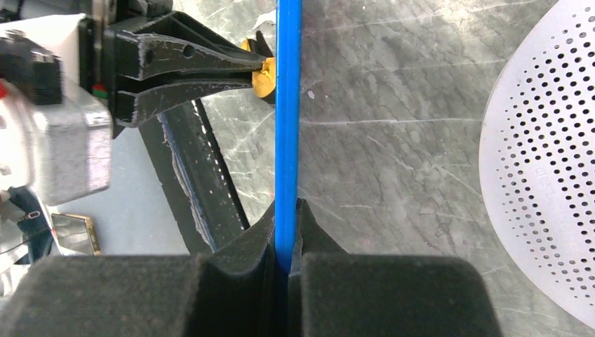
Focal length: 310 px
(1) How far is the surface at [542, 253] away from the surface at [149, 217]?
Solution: 46cm
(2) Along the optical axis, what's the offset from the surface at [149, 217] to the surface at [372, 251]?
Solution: -17cm
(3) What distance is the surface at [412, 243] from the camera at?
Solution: 26cm
